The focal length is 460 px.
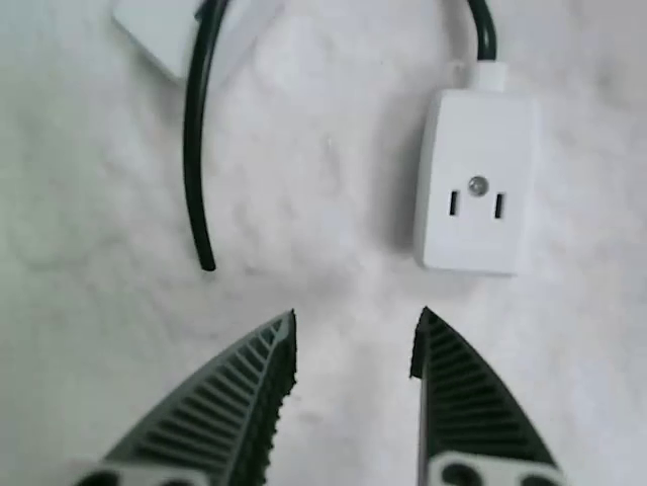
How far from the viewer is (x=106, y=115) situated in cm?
13.6

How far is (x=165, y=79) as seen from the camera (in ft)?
0.433

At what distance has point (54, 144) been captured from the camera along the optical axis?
140 millimetres

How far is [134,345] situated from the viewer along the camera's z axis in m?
0.159

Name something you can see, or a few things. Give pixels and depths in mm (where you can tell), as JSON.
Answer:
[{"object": "loose black cord", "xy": [194, 152]}, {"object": "dark lead", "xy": [483, 30], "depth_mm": 119}, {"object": "white rectangular outlet socket block", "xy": [477, 192], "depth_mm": 126}]

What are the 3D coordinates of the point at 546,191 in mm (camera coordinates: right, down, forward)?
(67, -13, 132)

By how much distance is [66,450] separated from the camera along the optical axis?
175 millimetres

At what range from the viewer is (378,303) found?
0.147 meters

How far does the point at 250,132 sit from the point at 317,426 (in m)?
0.103

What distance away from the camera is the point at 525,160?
0.123 m

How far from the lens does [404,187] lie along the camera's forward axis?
5.32 inches

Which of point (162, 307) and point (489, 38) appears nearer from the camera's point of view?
point (489, 38)

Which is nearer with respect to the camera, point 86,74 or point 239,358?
point 239,358

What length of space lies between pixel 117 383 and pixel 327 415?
7.5 centimetres

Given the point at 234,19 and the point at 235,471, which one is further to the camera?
the point at 234,19

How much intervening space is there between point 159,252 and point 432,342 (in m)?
0.089

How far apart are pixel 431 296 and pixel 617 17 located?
0.089 meters

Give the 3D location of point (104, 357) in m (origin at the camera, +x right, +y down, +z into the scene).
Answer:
(-0.073, 0.042, 0.162)
